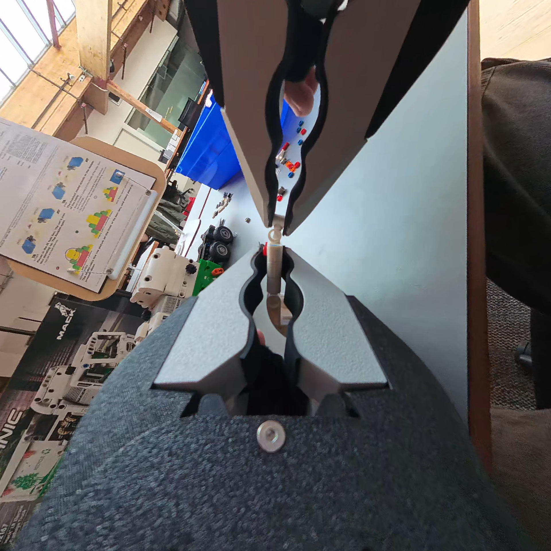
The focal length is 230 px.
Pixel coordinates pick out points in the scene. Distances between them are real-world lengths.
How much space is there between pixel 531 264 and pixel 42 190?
820 millimetres

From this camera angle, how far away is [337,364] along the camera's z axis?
0.069 metres

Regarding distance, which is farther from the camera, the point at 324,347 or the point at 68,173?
the point at 68,173

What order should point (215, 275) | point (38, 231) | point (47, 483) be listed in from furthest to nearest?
point (38, 231) > point (47, 483) > point (215, 275)

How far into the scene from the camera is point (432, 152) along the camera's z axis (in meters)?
0.148

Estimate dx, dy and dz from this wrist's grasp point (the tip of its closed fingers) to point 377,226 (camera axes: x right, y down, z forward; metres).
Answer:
(0.070, -0.019, 0.007)

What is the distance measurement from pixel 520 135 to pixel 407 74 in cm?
19.9

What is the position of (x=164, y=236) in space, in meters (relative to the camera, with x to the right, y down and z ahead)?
(-1.653, -0.582, 3.437)

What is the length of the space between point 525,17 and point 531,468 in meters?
1.510

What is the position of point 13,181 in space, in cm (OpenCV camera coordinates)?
(-58.1, -20.9, 51.3)

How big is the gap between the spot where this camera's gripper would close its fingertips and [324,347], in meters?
0.088

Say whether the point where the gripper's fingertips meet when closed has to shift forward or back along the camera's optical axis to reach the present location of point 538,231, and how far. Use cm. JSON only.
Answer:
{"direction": "forward", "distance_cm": 3.6}

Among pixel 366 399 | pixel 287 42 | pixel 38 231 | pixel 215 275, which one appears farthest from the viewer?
pixel 38 231

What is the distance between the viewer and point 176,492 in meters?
0.042

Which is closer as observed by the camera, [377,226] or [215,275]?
[377,226]

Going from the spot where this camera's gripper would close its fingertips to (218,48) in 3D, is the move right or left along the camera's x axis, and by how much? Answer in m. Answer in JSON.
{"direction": "left", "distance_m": 0.021}

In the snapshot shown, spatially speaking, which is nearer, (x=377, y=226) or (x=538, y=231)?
(x=377, y=226)

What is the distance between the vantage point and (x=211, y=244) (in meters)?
0.377

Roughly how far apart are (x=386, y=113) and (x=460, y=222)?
71mm

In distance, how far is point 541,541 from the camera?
0.142 meters

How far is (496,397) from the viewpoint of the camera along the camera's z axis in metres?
0.606

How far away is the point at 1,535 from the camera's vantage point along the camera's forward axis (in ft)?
1.087

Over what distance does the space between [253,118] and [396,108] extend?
157 mm

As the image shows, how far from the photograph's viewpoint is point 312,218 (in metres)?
0.223

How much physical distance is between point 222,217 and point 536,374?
0.525m

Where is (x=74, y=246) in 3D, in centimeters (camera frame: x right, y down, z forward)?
(-43.8, -6.3, 50.3)

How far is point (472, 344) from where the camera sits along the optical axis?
0.327 ft
